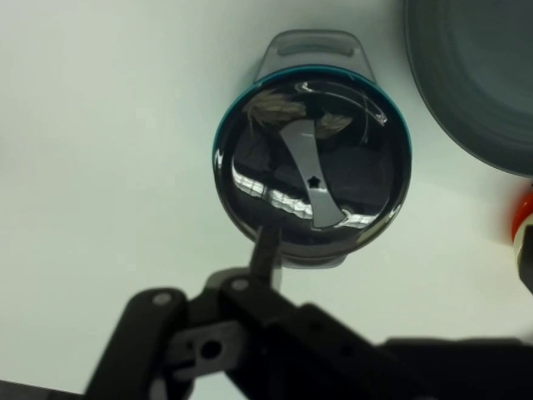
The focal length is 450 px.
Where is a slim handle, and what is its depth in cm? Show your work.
Position in the image: (307, 160)
Opposite edges: (294, 121), (332, 226)
Span in pixels = √((332 − 294)² + (226 − 121)²) = 112 px
True span ≈ 6.6 cm
Depth = focal length × true span ÷ span in pixels = 450 × 6.6 ÷ 112 = 26.5 cm
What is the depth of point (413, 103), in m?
0.327
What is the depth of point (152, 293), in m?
0.108
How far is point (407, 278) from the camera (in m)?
0.407
